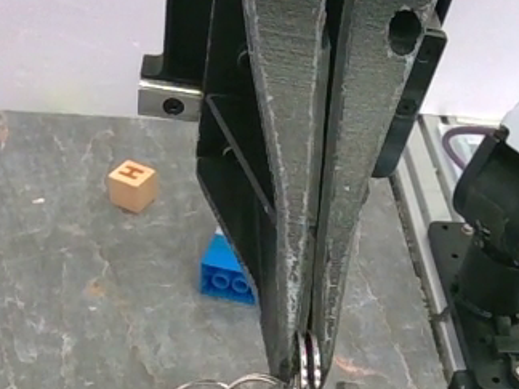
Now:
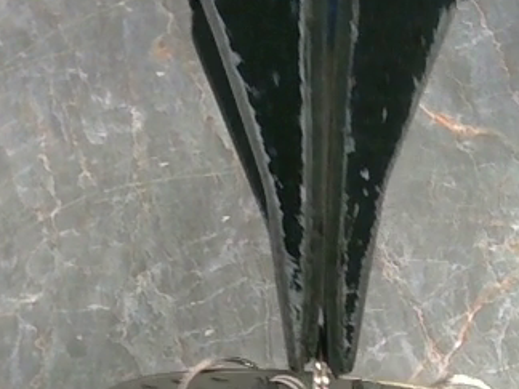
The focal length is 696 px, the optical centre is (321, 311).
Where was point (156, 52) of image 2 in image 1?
[90, 290]
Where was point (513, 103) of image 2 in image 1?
[395, 352]
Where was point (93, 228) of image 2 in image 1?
out of view
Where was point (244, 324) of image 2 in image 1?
out of view
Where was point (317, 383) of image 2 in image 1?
moved
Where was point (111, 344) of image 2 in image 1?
out of view
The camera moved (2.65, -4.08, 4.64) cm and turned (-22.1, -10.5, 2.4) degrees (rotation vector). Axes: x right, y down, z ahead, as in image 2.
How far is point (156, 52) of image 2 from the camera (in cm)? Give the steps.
Match in image 1: (90, 290)
Lens distortion: small
With the camera's turn undone = (90, 290) rotated by (22.1, 10.5, -2.4) degrees = (206, 18)
Parallax in x = 206 - 156 = 50 px
Pixels from centre = 206 - 321 = -115 px
Depth = (focal length * move right - pixels from centre * move ahead) / parallax = (696 * 2.65 - (-115) * 4.64) / 50 = (1844.4 - (-533.6)) / 50 = 2378 / 50 = 47.6 cm
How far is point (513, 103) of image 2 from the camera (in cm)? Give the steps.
Match in image 1: (395, 352)
Lens distortion: small
With the camera's turn undone = (395, 352) rotated by (22.1, 10.5, -2.4) degrees = (534, 64)
Parallax in y = 64 - 103 = -39 px
Pixels from centre = 64 - 311 = -247 px
Depth = (focal length * move down - pixels from centre * move ahead) / parallax = (696 * (-4.08) - (-247) * 4.64) / (-39) = (-2839.68 - (-1146.08)) / (-39) = -1693.6 / (-39) = 43.4 cm
